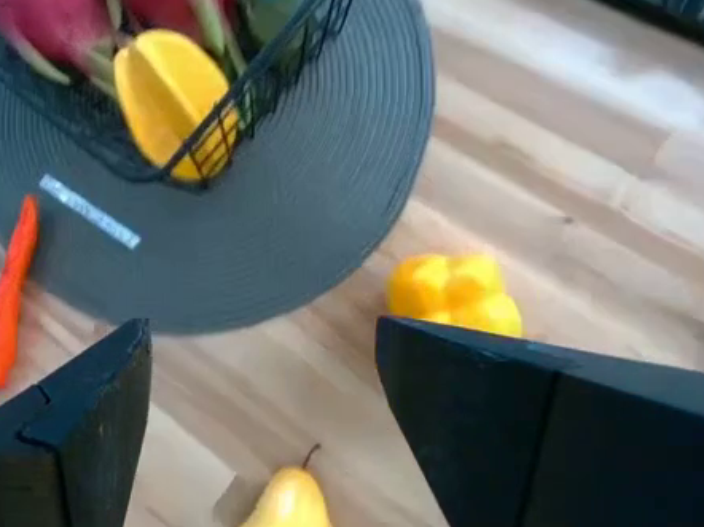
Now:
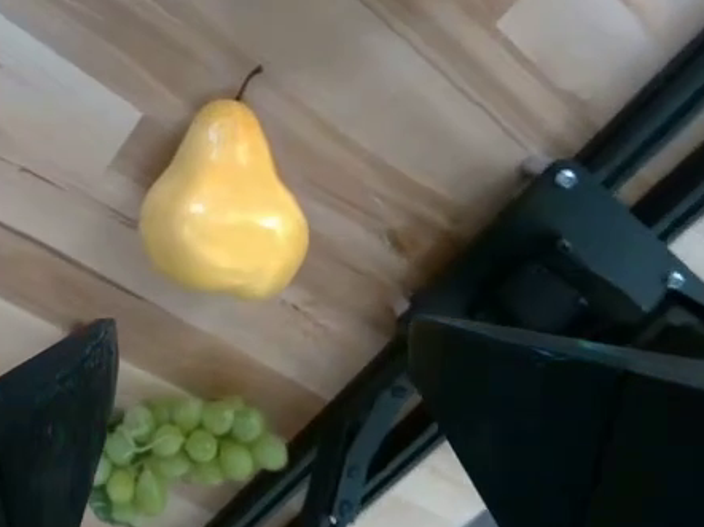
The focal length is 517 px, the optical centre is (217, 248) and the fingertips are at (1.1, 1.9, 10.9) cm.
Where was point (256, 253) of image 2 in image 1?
out of view
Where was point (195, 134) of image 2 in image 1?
[269, 493]
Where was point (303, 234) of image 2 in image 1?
out of view
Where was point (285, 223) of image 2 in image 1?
out of view
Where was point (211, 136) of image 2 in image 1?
[279, 496]
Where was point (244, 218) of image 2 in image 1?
out of view
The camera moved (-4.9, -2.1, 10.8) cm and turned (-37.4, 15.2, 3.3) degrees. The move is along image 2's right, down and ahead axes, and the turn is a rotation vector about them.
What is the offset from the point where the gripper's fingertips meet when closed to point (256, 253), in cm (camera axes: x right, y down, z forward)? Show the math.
Match in image 1: out of view, so can't triangulate
Depth ≈ 21.6 cm
Right of the camera = (x - centre x) * depth / focal length = (256 - 217) * 21.6 / 517 = 1.6 cm
Down from the camera = (y - centre y) * depth / focal length = (253 - 248) * 21.6 / 517 = 0.2 cm
From the fingertips = (right, down, depth) - fingertips = (1.6, 0.2, 21.6) - (1.1, 1.9, 10.9) = (0.5, -1.7, 10.7) cm
Between the fingers? no
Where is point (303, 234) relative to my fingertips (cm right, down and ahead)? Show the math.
Match in image 1: out of view, so can't triangulate
Depth ≈ 22.8 cm
Right of the camera = (x - centre x) * depth / focal length = (303 - 217) * 22.8 / 517 = 3.8 cm
Down from the camera = (y - centre y) * depth / focal length = (234 - 248) * 22.8 / 517 = -0.6 cm
From the fingertips = (right, down, depth) - fingertips = (3.8, -0.6, 22.8) - (1.1, 1.9, 10.9) = (2.7, -2.5, 11.9) cm
Between the fingers? no
